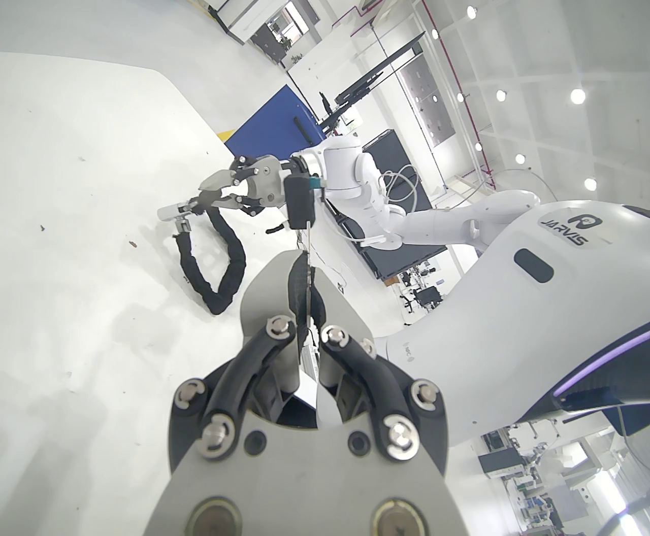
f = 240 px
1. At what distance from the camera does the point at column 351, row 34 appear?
5192 mm.
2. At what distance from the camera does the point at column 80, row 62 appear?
371 mm.
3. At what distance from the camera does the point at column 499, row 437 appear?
4267 mm.
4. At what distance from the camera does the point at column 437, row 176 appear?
6478 mm.
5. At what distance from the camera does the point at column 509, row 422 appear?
328 mm.
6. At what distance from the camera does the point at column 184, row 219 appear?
327 mm.
